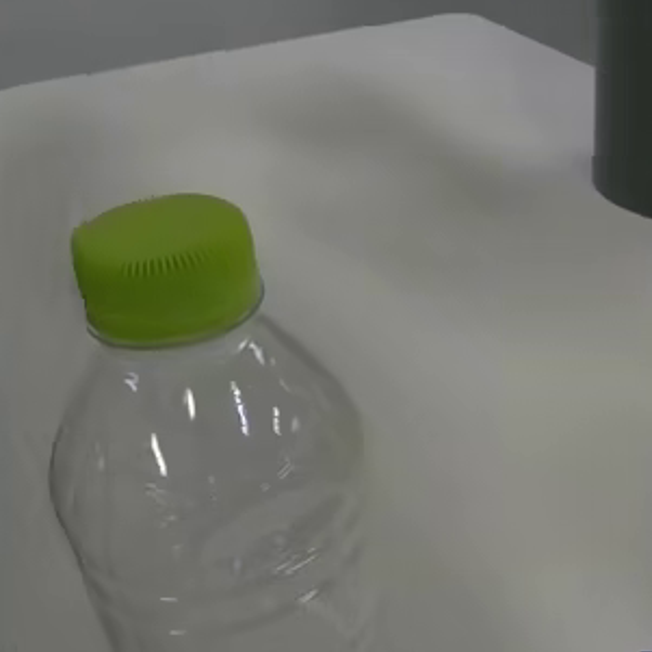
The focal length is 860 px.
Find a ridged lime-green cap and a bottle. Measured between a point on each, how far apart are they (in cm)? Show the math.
Ridged lime-green cap: at (183, 267), depth ≈ 13.5 cm
Bottle: at (211, 499), depth ≈ 14.9 cm
Difference across the image ≈ 3.8 cm
Depth difference = 14.9 - 13.5 = 1.4 cm
Straight-line distance = √(difference across the image² + depth difference²) = √(3.8² + 1.4²) = 4.0 cm
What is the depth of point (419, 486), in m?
0.39
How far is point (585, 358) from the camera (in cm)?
46.1
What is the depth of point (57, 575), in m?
0.36
